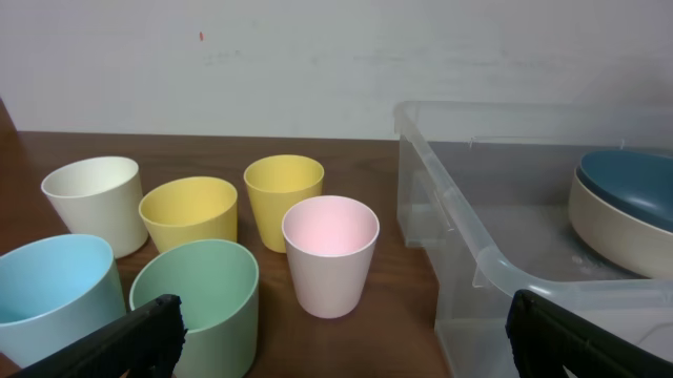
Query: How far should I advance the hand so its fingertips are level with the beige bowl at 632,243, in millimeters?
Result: Around 183 mm forward.
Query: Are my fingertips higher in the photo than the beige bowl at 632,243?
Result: No.
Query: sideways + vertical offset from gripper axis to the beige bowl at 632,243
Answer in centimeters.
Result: Shift 26.6 cm right and 10.5 cm down.
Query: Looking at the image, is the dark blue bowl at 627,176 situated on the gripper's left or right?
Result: Looks like right.
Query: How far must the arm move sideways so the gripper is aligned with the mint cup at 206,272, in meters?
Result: Maybe 0.097 m left.
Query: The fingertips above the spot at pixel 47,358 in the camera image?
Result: Yes.
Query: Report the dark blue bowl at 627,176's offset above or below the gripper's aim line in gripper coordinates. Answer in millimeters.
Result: Move 81 mm down.
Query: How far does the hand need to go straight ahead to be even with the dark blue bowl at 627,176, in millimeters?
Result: Still 277 mm.
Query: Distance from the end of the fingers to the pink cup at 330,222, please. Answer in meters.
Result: 0.209 m away.
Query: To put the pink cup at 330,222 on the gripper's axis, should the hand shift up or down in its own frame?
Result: It's down in the gripper's frame.
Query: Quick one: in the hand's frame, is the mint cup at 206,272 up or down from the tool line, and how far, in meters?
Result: Move 0.094 m down.
